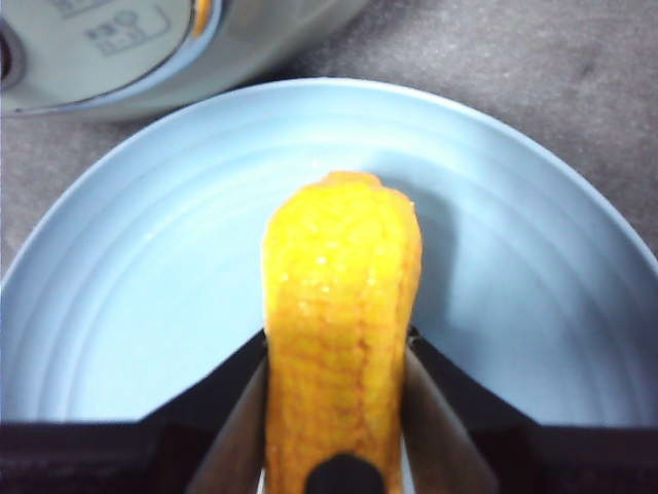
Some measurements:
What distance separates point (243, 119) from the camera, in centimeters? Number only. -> 14.0
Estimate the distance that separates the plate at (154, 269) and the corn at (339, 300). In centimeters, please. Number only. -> 8.2
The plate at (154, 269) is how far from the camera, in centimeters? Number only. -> 15.3
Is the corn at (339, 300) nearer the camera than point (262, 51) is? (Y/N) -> Y
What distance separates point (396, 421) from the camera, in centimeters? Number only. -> 10.5
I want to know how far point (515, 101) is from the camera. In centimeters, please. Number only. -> 14.3
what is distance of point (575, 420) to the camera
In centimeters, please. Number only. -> 11.7
